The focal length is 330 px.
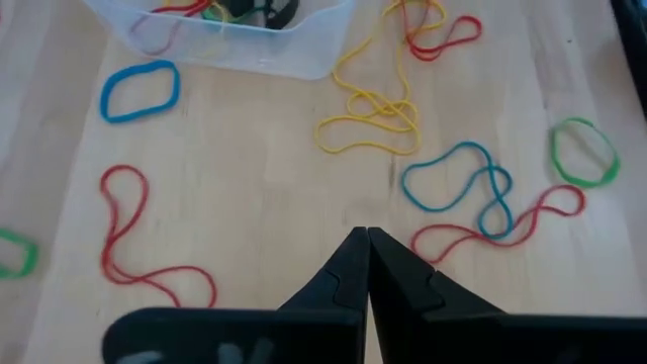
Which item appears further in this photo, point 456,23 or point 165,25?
point 456,23

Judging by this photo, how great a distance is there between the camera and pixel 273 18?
0.878ft

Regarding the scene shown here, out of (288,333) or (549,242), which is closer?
(288,333)

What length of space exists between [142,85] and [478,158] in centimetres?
27.6

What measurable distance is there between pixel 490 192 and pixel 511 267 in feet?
0.186

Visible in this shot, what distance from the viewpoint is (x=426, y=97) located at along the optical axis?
0.274 meters

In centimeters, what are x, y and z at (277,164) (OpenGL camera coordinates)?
(-3.7, 1.6, -24.8)

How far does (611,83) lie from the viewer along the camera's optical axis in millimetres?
290

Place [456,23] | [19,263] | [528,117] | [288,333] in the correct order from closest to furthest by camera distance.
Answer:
[288,333] < [19,263] < [528,117] < [456,23]

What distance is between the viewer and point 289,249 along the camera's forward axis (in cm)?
23.0

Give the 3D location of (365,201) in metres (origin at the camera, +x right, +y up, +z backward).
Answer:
(0.029, -0.012, -0.244)

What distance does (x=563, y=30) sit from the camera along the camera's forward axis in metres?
0.305

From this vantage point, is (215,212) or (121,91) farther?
(121,91)

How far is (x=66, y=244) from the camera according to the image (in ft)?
0.726

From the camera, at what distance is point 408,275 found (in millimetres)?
71

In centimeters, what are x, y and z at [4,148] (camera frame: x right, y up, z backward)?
(-23.7, 2.8, -23.8)

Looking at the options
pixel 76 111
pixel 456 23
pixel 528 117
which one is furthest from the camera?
pixel 456 23

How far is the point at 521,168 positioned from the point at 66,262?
1.114 ft

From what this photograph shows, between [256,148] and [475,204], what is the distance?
0.173 metres

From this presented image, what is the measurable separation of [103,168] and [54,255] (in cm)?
6.6

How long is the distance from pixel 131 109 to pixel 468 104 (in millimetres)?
273

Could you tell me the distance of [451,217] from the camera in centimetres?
24.4

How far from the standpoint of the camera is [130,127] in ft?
0.817
